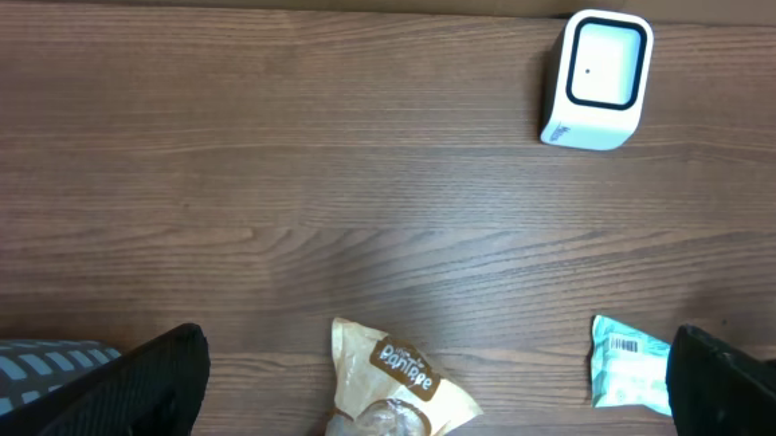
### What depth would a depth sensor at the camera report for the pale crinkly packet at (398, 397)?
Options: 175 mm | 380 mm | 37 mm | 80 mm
380 mm

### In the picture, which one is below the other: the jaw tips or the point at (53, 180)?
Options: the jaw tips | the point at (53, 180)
the jaw tips

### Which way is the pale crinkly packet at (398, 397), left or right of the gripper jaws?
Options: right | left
left

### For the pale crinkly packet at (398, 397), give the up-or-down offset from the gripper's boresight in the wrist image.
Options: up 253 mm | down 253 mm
down 253 mm

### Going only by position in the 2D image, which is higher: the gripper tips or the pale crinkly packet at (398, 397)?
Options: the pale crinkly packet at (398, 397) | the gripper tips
the gripper tips

